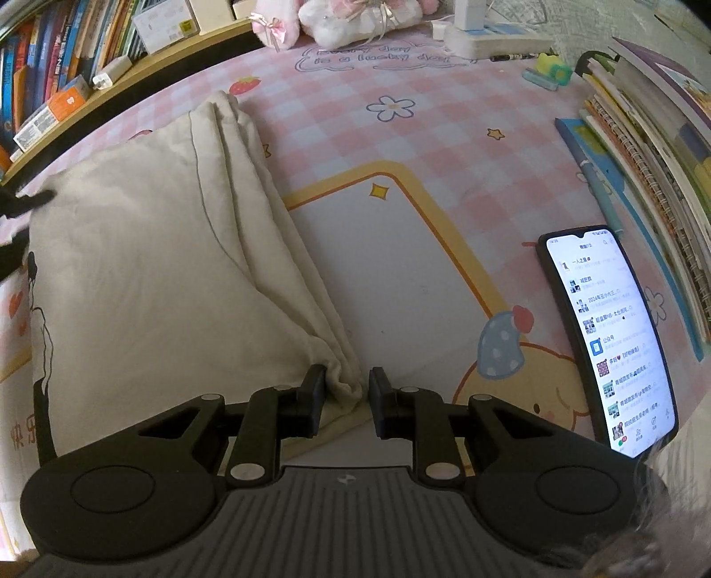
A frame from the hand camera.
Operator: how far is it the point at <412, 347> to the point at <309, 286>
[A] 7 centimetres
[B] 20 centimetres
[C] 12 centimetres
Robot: A
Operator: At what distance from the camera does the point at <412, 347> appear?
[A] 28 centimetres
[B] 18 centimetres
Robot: B
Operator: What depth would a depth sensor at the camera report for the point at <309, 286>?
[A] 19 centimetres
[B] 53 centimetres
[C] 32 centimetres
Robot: A
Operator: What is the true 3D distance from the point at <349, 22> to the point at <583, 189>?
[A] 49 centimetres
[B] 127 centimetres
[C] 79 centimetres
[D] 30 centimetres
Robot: D
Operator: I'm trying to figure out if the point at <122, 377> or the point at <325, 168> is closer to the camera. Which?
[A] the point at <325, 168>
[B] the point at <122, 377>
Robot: B
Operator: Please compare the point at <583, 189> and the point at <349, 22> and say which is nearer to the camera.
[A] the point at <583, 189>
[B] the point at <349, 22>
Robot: A
